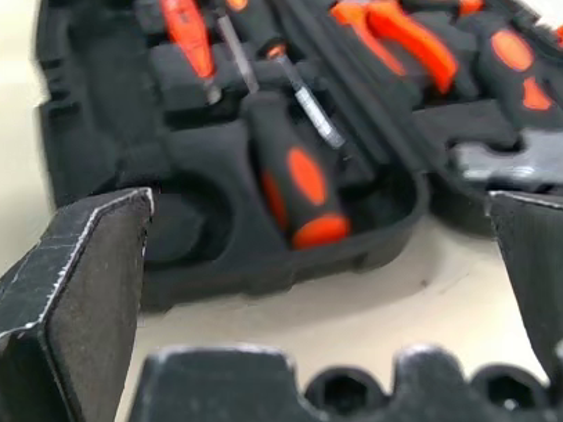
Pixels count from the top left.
the spot at (223, 298) → the spot at (62, 220) length (centimetres): 12.7
range to the spot at (223, 298) (centimetres): 19.9
lens-to-spot at (282, 69) distance (centimetres): 27.8
spatial distance the spot at (287, 256) to the spot at (64, 28) (centimetres): 18.8
